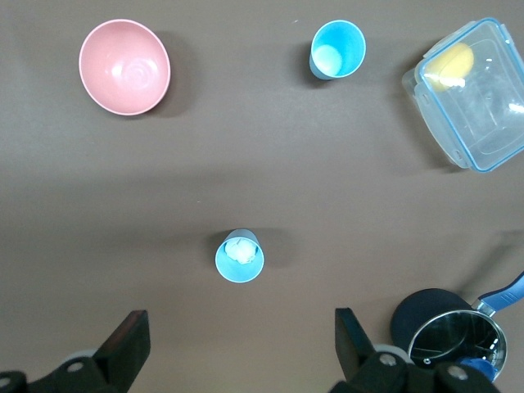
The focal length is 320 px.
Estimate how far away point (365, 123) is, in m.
0.538
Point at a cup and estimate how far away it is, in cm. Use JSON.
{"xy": [337, 55], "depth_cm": 51.3}
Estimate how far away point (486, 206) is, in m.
0.570
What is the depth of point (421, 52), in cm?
51.8
